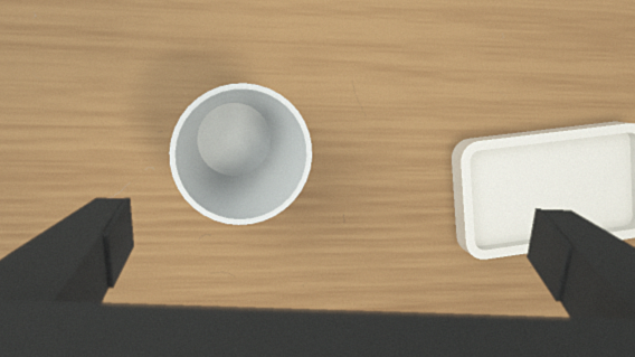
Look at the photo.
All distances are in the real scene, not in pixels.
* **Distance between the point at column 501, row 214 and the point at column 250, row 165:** 19.1 centimetres
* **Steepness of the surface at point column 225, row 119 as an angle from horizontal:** 0°
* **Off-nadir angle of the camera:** 16°
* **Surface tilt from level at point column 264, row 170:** 80°
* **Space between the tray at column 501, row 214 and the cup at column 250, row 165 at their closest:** 13.0 centimetres
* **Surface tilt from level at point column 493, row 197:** 0°
